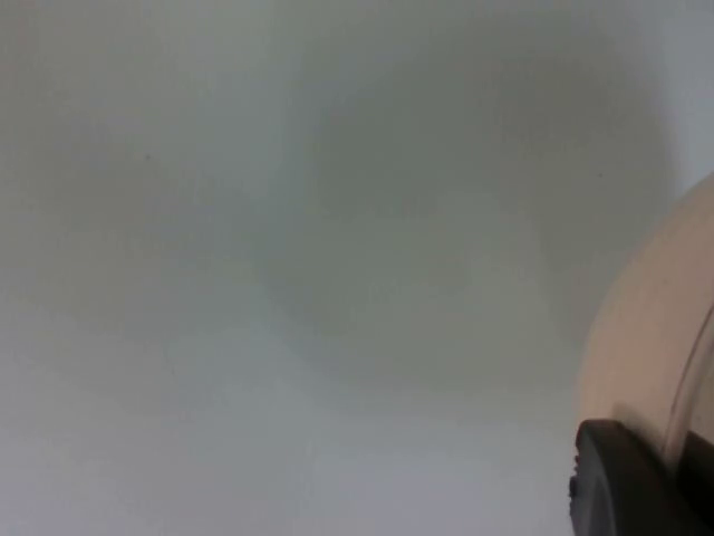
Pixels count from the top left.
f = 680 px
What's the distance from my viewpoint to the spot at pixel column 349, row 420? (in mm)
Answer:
It's roughly 227 mm from the lens.
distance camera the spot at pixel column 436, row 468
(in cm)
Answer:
I'd say 23.7 cm.
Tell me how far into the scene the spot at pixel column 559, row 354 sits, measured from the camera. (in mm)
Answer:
It's about 242 mm away.
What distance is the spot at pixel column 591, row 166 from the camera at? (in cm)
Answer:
Somewhere near 23.5 cm.
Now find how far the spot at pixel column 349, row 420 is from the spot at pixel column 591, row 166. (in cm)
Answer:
Close to 11.9 cm.
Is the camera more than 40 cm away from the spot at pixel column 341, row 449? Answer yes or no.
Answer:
no
